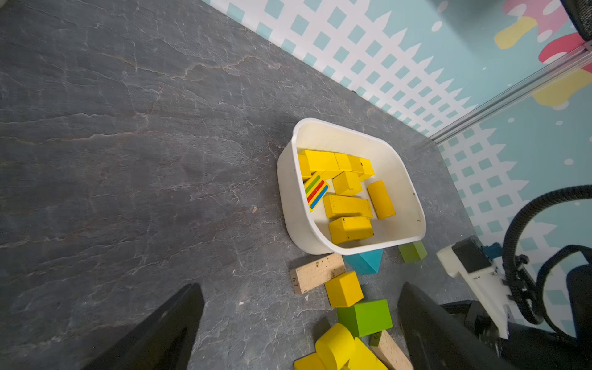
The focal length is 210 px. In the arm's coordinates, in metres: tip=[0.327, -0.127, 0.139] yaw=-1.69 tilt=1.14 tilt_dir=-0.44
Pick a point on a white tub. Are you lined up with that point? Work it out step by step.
White tub: at (290, 198)
Spot straight below the gripper: (218, 308)
Error right in the picture ≈ 0.050 m
Error up in the picture ≈ 0.102 m
Picture right, in the arm's axes = (cos(yaw), sin(yaw)) = (cos(-1.69), sin(-1.69)) = (-0.119, -0.993)
Picture up, in the arm's axes = (-sin(yaw), cos(yaw)) = (0.993, -0.119)
Move = error right · picture right + error up · picture up = 0.050 · (-0.119, -0.993) + 0.102 · (0.993, -0.119) = (0.095, -0.062) m
Target = tip + move = (0.327, -0.127) + (0.095, -0.062) = (0.422, -0.189) m
Length of the move = √(0.095² + (-0.062)²) = 0.113 m
Lined up (within 0.02 m)? 0.113 ≥ 0.02, so no
